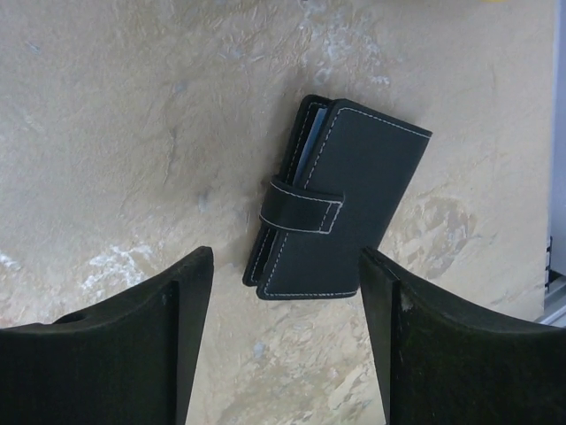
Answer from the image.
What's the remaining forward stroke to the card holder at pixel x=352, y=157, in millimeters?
approx. 37 millimeters

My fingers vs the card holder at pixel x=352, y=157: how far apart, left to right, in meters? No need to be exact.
right by 0.03 meters

